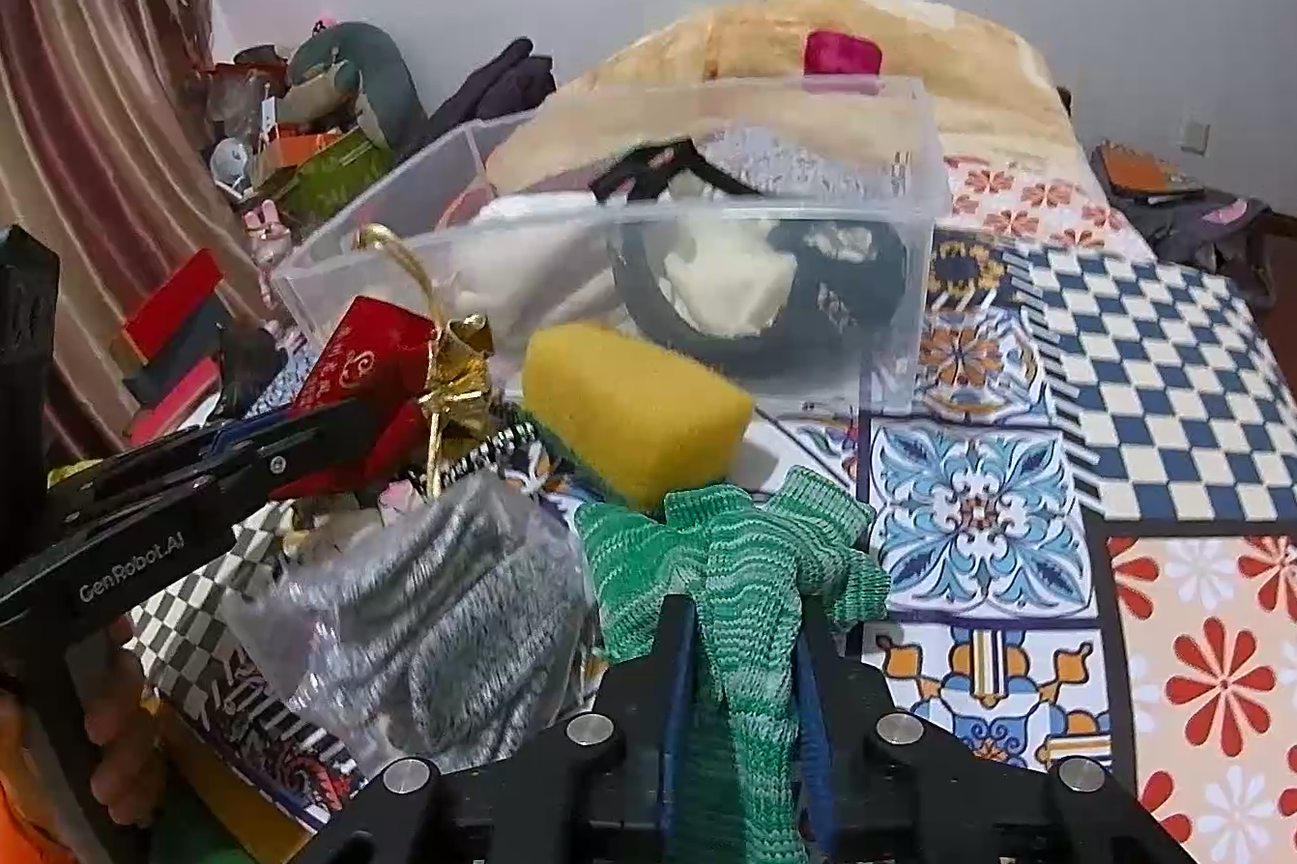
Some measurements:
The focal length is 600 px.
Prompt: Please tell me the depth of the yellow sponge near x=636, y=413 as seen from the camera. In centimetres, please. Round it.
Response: 15 cm

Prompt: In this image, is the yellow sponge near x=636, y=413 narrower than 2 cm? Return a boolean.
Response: False

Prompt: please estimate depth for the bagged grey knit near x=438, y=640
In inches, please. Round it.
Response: 4 in

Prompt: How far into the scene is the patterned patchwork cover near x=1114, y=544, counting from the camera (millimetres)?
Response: 145 mm

